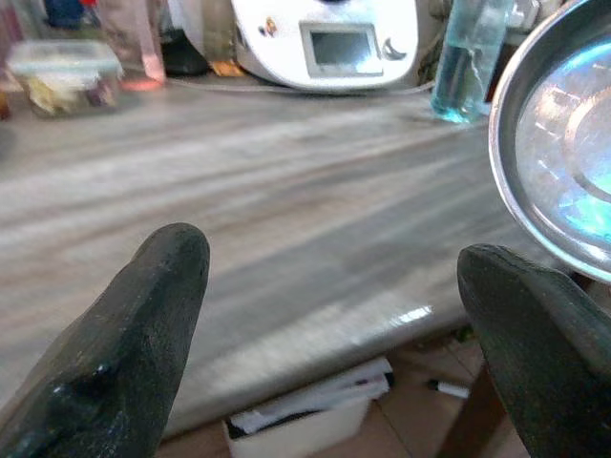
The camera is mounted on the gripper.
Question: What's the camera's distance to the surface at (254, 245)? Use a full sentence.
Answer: The surface at (254, 245) has a depth from the camera of 26.3 cm.

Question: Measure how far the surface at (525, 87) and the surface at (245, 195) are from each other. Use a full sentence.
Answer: The segment joining the surface at (525, 87) and the surface at (245, 195) has a length of 20.7 cm.

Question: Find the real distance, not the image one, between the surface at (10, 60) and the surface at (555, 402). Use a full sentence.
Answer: Going straight from the surface at (10, 60) to the surface at (555, 402) covers 56.5 cm.

